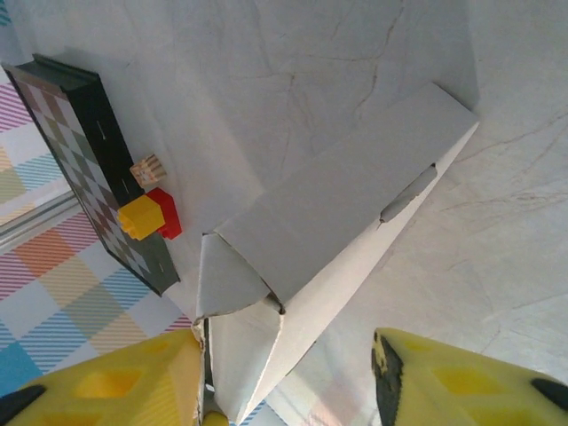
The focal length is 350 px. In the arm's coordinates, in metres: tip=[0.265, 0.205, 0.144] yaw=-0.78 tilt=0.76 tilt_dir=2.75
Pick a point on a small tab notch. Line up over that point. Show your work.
Small tab notch: at (408, 190)
Going straight down, the gripper lands at: (464, 147)
Gap right in the picture ≈ 0.000 m
Gap up in the picture ≈ 0.013 m (measured parallel to the ground, though from here the point appears below the landing spot)
Picture right, in the arm's axes = (cos(yaw), sin(yaw)) = (cos(-0.78), sin(-0.78)) = (0.711, -0.703)
Picture up, in the arm's axes = (-sin(yaw), cos(yaw)) = (0.703, 0.711)
Move = gap right · picture right + gap up · picture up = 0.000 · (0.711, -0.703) + 0.013 · (0.703, 0.711) = (0.009, 0.009) m
New position = tip + move = (0.265, 0.205) + (0.009, 0.009) = (0.274, 0.214) m
Length of the move = √(0.009² + 0.009²) = 0.013 m
Lined up before moving (within 0.02 m)? 0.013 < 0.02, so yes
